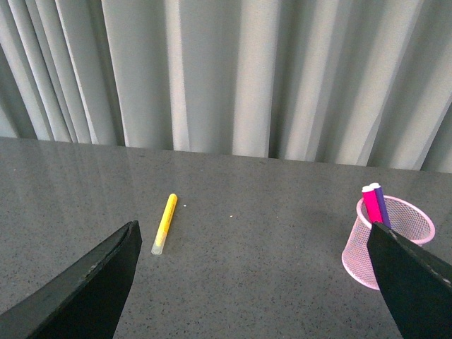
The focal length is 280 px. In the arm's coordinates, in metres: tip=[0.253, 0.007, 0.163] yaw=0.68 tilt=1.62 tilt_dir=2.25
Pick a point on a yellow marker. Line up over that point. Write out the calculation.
Yellow marker: at (157, 248)
Going straight down, the gripper lands: below the image
Offset right in the image ≈ -0.102 m
Offset up in the image ≈ 0.236 m
Image right, in the arm's axes = (cos(yaw), sin(yaw)) = (cos(0.68), sin(0.68)) = (0.778, 0.629)
Image up, in the arm's axes = (-sin(yaw), cos(yaw)) = (-0.629, 0.778)
Move = offset right × image right + offset up × image up = -0.102 × (0.778, 0.629) + 0.236 × (-0.629, 0.778) = (-0.228, 0.119) m
Goal = tip + move = (0.253, 0.007) + (-0.228, 0.119) = (0.025, 0.126) m
Length of the move = √((-0.228)² + 0.119²) = 0.257 m
Lined up to begin with (within 0.02 m)? 0.257 ≥ 0.02, so no
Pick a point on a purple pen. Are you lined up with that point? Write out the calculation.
Purple pen: at (378, 192)
Going straight down, the gripper lands: below the image
Offset right in the image ≈ 0.188 m
Offset up in the image ≈ 0.223 m
Image right, in the arm's axes = (cos(yaw), sin(yaw)) = (cos(0.68), sin(0.68)) = (0.778, 0.629)
Image up, in the arm's axes = (-sin(yaw), cos(yaw)) = (-0.629, 0.778)
Move = offset right × image right + offset up × image up = 0.188 × (0.778, 0.629) + 0.223 × (-0.629, 0.778) = (0.006, 0.292) m
Goal = tip + move = (0.253, 0.007) + (0.006, 0.292) = (0.259, 0.299) m
Length of the move = √(0.006² + 0.292²) = 0.292 m
Lined up (within 0.02 m)? 0.292 ≥ 0.02, so no
